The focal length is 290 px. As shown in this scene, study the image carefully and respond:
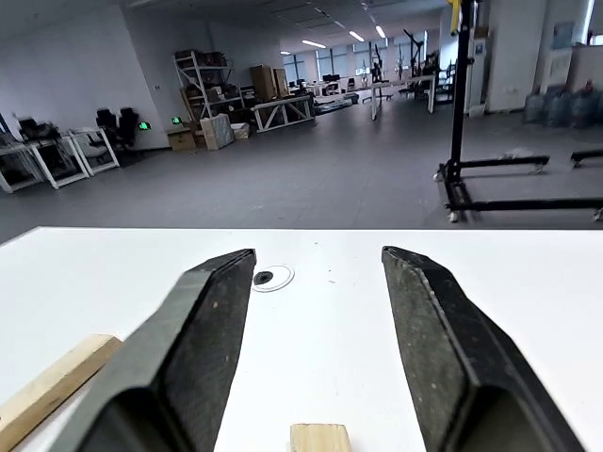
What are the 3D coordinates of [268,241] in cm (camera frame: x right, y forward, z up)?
(-5.9, 42.1, -0.2)

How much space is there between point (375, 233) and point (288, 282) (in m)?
0.142

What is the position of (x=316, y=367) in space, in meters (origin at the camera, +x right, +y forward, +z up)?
(0.007, 0.231, -0.103)

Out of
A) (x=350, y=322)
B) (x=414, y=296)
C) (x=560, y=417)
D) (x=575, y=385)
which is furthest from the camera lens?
(x=350, y=322)

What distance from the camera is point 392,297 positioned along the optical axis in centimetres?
9.1

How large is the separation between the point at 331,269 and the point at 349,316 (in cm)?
7.9

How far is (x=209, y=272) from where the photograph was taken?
7.2cm

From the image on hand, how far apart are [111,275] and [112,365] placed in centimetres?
43.3

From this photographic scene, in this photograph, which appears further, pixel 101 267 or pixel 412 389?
pixel 101 267

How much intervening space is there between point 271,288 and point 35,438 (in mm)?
229

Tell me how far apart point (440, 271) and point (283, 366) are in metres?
0.200

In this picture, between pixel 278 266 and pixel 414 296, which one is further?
pixel 278 266

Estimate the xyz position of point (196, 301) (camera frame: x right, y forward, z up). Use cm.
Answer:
(-2.5, 6.3, -1.4)

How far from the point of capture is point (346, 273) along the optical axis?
33.2cm

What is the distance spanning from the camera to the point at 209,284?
0.225ft

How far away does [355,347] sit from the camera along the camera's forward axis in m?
0.241

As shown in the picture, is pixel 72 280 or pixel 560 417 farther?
pixel 72 280

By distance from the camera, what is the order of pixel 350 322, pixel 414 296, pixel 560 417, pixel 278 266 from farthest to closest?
pixel 278 266
pixel 350 322
pixel 414 296
pixel 560 417

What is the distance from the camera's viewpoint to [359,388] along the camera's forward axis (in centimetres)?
21.0

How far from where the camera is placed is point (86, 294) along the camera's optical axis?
0.382 metres

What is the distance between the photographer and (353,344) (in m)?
0.244

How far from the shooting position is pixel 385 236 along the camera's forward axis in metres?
0.383
